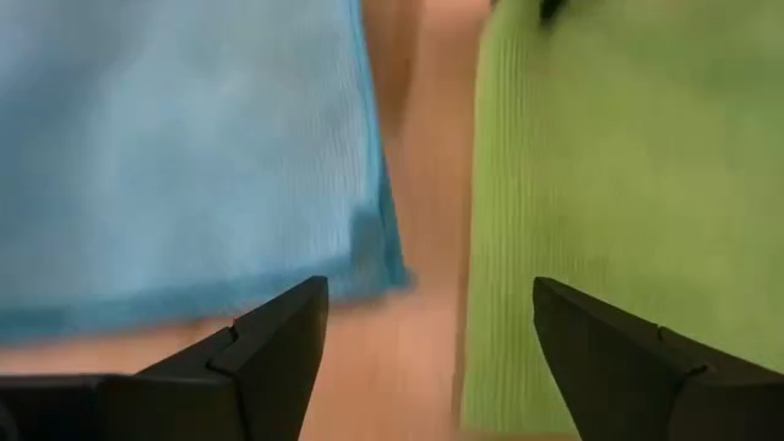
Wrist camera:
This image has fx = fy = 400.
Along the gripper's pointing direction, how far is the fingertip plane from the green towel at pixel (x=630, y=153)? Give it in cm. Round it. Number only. 7
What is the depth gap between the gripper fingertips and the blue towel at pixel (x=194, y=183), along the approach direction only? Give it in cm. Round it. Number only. 4
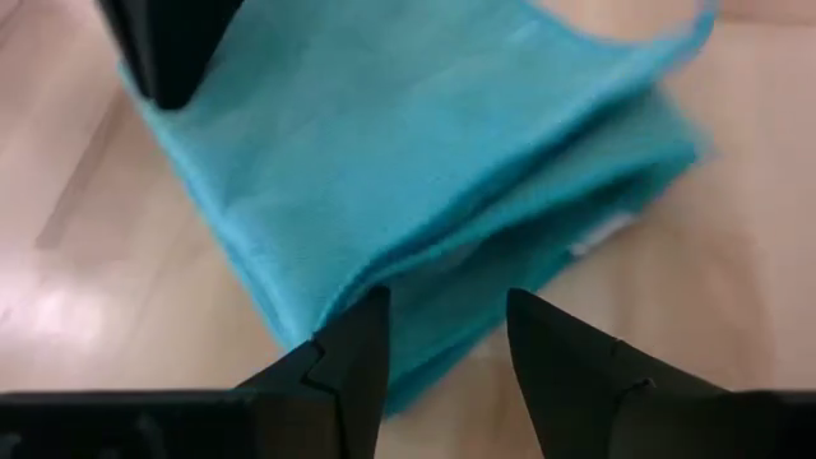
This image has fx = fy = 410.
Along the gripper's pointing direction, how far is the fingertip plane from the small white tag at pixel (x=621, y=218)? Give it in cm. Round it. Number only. 3
